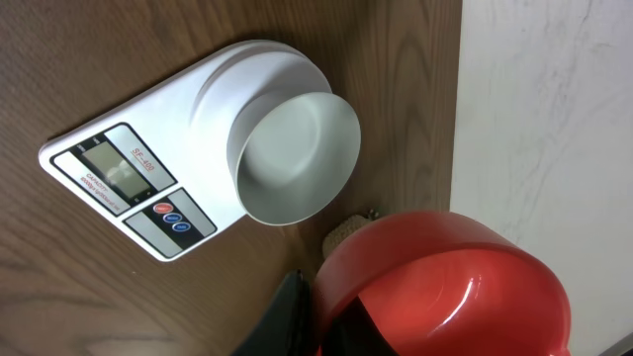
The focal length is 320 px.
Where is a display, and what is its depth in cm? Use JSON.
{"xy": [102, 154], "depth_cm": 22.8}
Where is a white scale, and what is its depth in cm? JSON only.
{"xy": [139, 161], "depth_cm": 24.4}
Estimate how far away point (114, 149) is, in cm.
23.0
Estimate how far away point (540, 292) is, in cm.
9.0
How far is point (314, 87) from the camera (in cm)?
28.3
